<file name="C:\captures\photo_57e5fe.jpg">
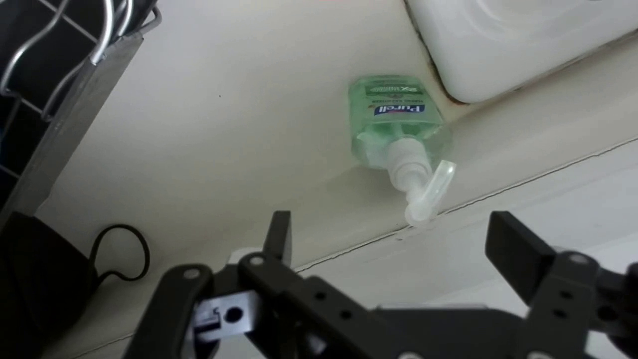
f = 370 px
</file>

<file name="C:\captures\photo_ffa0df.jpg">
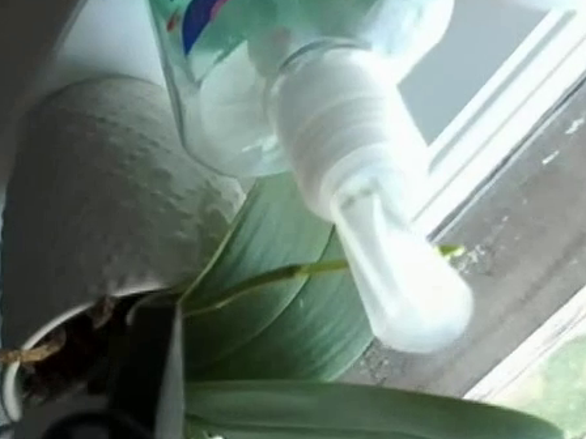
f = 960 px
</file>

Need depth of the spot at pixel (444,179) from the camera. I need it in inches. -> Roughly 13.3 inches
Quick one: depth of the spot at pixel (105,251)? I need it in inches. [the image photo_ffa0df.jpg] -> Roughly 10.2 inches
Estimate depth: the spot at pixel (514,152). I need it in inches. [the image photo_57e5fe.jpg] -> Roughly 11.8 inches
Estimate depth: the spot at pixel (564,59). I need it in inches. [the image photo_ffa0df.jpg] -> Roughly 12.5 inches
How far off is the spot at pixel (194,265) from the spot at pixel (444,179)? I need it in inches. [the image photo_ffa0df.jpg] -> Roughly 4.5 inches
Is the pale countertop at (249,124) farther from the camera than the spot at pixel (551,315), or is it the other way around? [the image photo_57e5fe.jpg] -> The pale countertop at (249,124)
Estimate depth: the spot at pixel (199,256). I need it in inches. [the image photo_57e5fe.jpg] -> Roughly 17.2 inches
